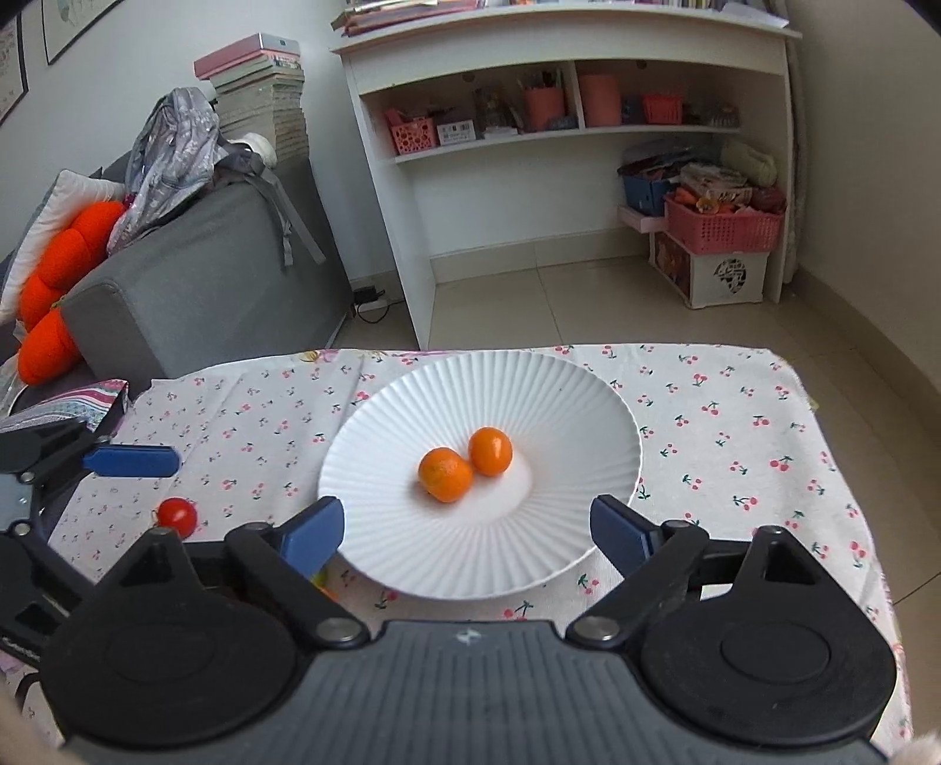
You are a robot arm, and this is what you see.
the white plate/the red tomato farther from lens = the red tomato
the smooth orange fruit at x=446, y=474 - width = 1.4 inches
